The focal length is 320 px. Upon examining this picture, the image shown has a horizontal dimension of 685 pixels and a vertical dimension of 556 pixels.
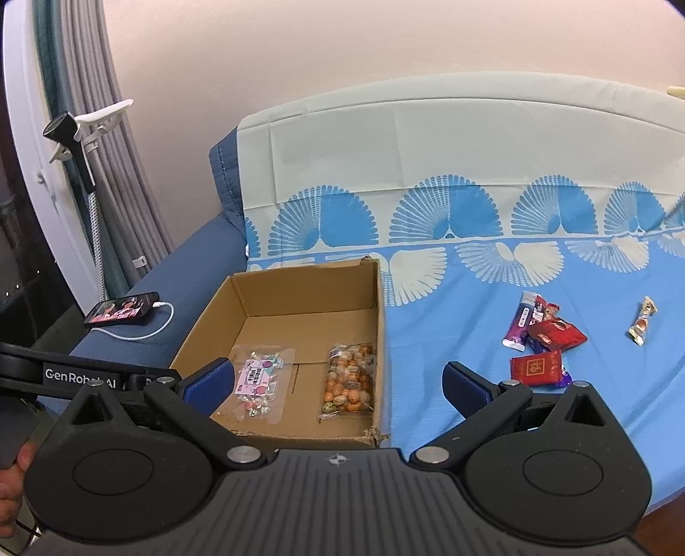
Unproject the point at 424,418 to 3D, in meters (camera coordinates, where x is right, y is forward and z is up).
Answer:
(0.117, 0.403, -0.180)

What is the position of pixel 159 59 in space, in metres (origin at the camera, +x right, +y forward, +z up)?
(-0.618, 0.766, 0.788)

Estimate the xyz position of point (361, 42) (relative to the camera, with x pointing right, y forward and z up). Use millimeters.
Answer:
(65, 707, 687)

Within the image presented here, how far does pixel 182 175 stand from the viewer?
100.7 cm

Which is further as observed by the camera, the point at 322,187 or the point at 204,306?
the point at 322,187

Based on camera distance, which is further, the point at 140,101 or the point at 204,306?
the point at 140,101

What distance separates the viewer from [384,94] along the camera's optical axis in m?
0.662

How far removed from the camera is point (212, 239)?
74.9 centimetres

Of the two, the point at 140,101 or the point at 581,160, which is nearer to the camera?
the point at 581,160

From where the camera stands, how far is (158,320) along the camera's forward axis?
47.9 cm

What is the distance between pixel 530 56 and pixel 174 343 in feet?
3.750

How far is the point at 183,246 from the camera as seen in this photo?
0.734 metres

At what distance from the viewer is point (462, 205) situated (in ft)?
2.278

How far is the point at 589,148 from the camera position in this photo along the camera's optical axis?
1.923 ft

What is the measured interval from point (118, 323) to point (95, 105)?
0.865 meters

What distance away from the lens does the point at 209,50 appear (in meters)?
0.751

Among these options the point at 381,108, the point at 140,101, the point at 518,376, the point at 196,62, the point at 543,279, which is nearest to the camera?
the point at 518,376

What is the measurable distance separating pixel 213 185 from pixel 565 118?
1105mm

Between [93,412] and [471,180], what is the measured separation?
0.777 m

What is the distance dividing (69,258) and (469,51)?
1514mm

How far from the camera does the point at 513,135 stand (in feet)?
2.059

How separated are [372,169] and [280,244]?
28.7 cm

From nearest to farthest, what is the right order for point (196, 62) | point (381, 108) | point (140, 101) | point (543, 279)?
1. point (543, 279)
2. point (381, 108)
3. point (196, 62)
4. point (140, 101)
